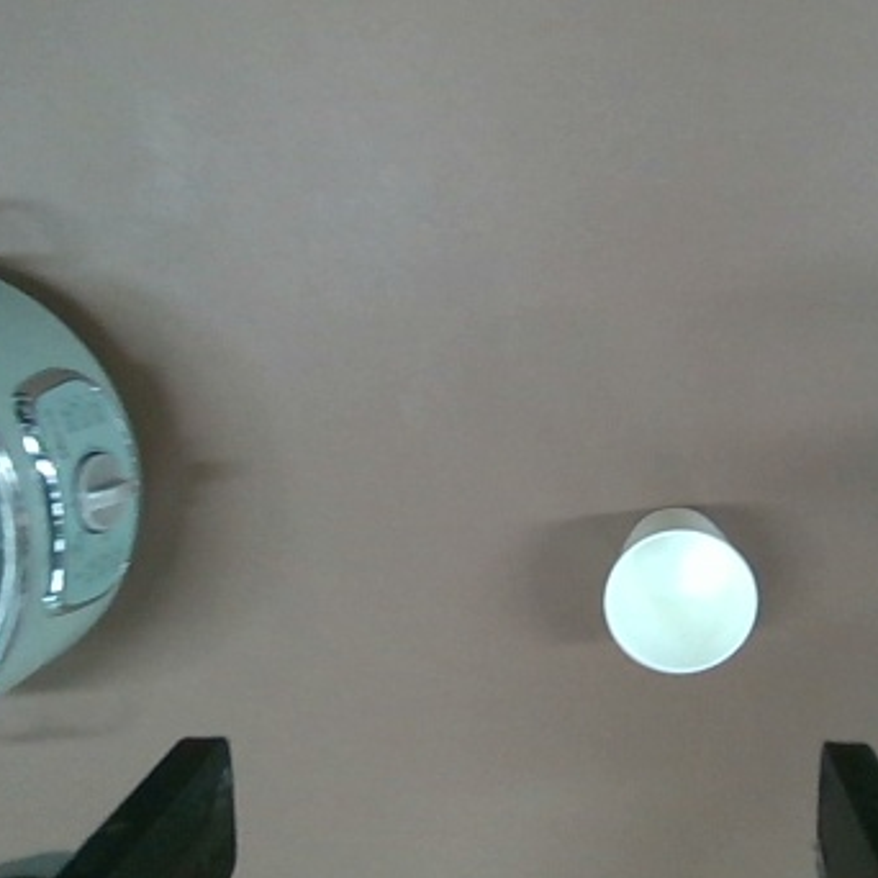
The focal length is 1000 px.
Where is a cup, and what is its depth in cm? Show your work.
Pixel: (679, 594)
Edges: (624, 542), (733, 651)
Size in the image = sqrt((733 - 624)**2 + (651 - 542)**2) = 154 px
Real size ~ 8.0 cm
Distance from the camera = focal length * real size / size in the image = 1000 * 8.0 / 154 = 51.9 cm
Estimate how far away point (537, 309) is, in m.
0.567
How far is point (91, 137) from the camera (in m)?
0.551
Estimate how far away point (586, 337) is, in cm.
57.0
